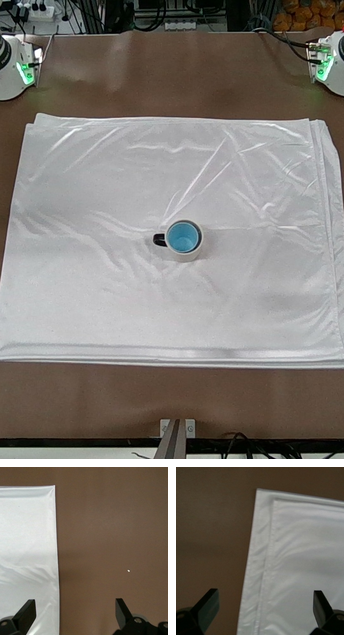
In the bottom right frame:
> distance left right from fingers to the cloth seen at (333, 560), in centimeters? A rough figure will do.
My estimate is 15 cm right.
> How far ahead of your fingertips is the cloth seen at (333, 560), counting only the way the gripper faces, in centimeters? A rough figure will do.
About 23 cm.
